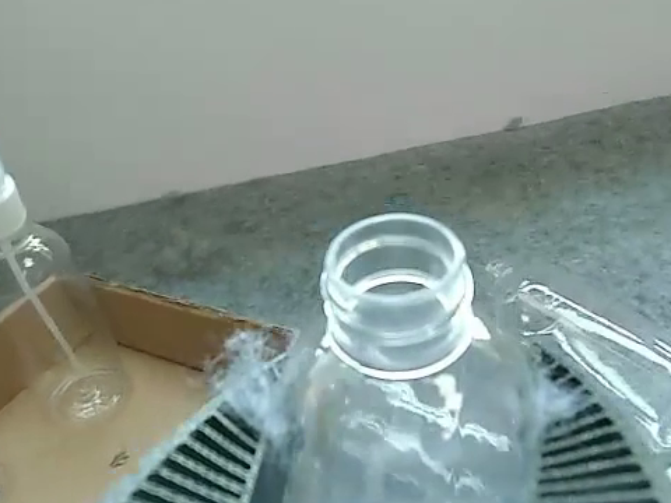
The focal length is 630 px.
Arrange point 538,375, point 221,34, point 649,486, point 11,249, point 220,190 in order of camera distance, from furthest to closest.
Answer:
point 220,190, point 221,34, point 11,249, point 538,375, point 649,486

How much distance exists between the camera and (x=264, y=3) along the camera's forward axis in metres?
0.395

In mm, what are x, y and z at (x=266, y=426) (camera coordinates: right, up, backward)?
(-12, -30, -109)

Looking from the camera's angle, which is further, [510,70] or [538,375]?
[510,70]

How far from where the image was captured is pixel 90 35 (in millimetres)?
383

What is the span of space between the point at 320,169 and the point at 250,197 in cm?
5.7

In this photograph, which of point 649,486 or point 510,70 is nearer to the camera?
point 649,486

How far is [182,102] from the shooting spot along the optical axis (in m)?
0.418

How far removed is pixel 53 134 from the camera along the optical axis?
411 mm

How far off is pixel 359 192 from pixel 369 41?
99mm

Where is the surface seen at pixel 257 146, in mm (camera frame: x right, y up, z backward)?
(-55, 74, -446)

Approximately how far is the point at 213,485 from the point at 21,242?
7.17 inches

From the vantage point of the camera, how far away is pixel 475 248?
14.51 inches

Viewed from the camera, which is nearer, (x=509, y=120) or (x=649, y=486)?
(x=649, y=486)

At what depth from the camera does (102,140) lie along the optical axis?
42.1 centimetres

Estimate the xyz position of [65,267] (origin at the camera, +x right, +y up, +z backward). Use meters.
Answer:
(-0.111, -0.007, -0.261)

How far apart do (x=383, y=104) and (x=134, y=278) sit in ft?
0.680

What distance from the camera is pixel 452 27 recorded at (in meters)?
0.428

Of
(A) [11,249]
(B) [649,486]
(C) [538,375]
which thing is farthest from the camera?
(A) [11,249]

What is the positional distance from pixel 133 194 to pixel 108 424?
0.200m

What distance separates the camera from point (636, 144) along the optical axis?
1.453ft

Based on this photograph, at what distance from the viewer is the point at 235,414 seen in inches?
4.31

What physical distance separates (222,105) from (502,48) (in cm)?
19.7
